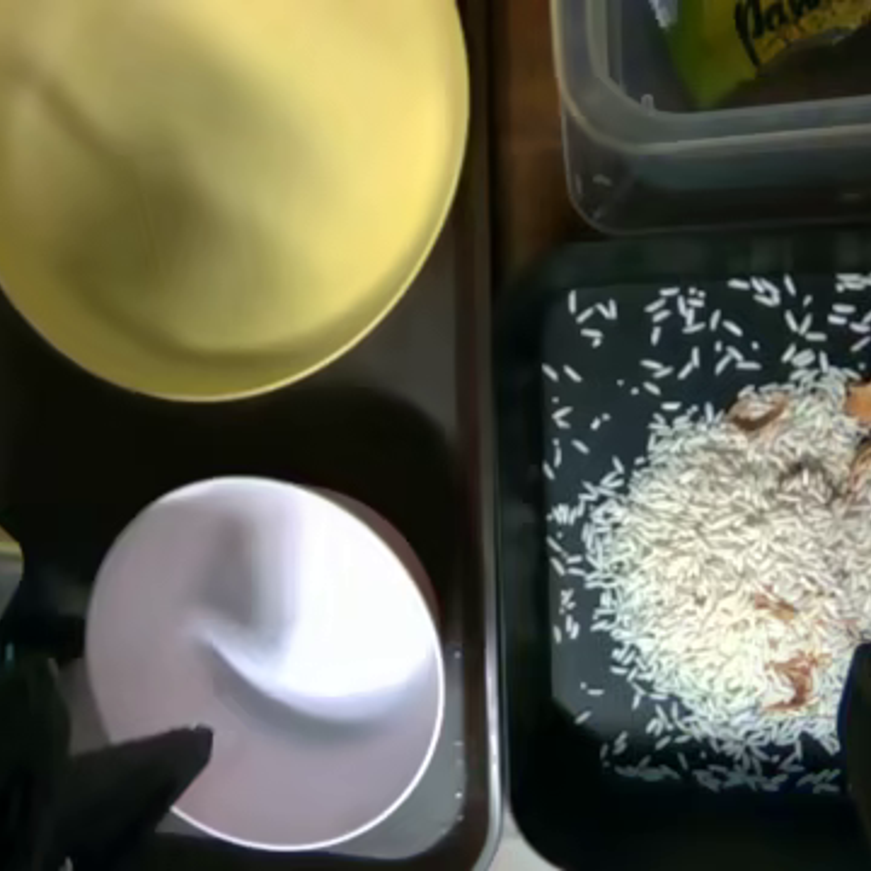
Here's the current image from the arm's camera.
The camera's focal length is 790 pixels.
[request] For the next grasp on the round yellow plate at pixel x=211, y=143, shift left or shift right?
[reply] Left, no doubt.
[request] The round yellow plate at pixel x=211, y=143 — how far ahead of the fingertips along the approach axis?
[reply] 8.7 in in the pointing direction.
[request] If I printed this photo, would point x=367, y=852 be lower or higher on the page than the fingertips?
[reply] Point x=367, y=852 is lower in the photo.
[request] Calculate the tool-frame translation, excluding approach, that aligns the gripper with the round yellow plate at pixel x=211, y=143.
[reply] You'd move 3.2 in left and 1.9 in up.
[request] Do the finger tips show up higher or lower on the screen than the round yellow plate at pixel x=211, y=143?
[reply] The finger tips are lower in the photo.
